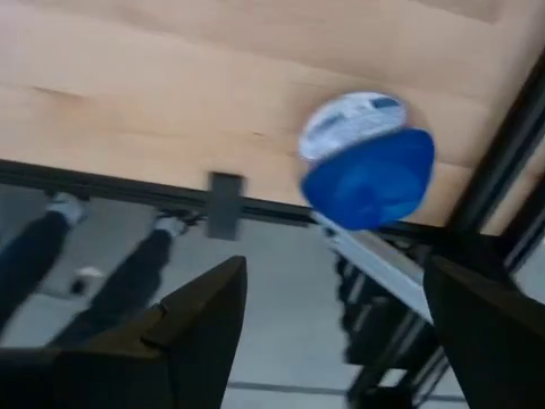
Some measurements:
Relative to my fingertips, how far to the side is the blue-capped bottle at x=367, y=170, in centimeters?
With respect to the gripper tips, the lateral displacement of the blue-capped bottle at x=367, y=170 is 1.8cm right.
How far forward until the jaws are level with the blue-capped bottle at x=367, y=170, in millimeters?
For the fingertips to be even with the blue-capped bottle at x=367, y=170, the arm must advance 70mm.
